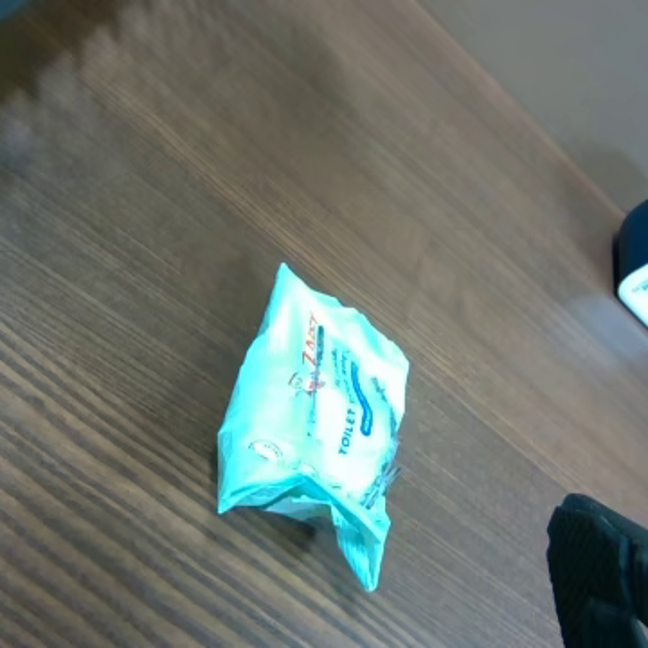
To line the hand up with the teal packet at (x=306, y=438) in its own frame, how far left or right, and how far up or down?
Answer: 0.9 in right, then 2.3 in down
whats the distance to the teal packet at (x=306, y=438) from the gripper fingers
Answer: approx. 4.7 in
